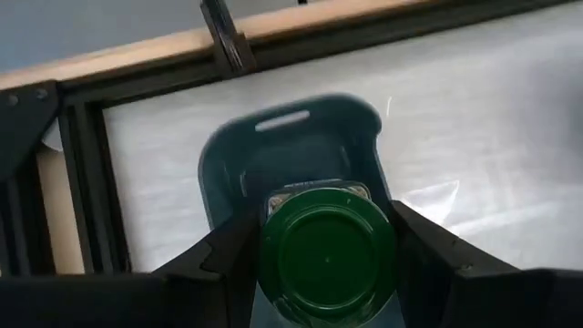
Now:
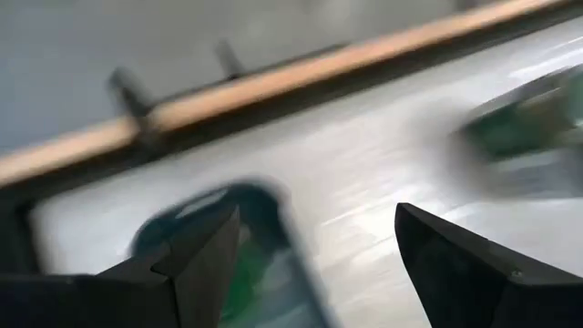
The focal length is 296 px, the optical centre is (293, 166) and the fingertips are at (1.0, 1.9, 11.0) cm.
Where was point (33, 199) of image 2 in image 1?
[106, 99]
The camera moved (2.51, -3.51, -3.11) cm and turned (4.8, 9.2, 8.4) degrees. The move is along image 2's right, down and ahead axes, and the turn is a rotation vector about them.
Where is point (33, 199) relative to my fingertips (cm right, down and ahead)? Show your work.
In image 1: (106, 99)
Lens distortion: small
With the camera's turn undone = (106, 99) rotated by (-4.8, -9.2, -8.4) degrees = (27, 152)
Shift in y = 152 − 199 = -47 px
Pixels from centre = 152 − 166 = -14 px
Depth = (focal length × move down − pixels from centre × move ahead) ÷ shift = (296 × (-3.51) − (-14) × (-3.11)) ÷ (-47) = (-1038.96 − 43.54) ÷ (-47) = -1082.5 ÷ (-47) = 23.0 cm
Right of the camera ≈ -20.5 cm
Down from the camera ≈ 2.6 cm
Offset = (right, down, depth) − fingertips = (-20.5, 2.6, 23.0) − (1.0, 1.9, 11.0) = (-21.5, 0.7, 12.0) cm
Between the fingers? no
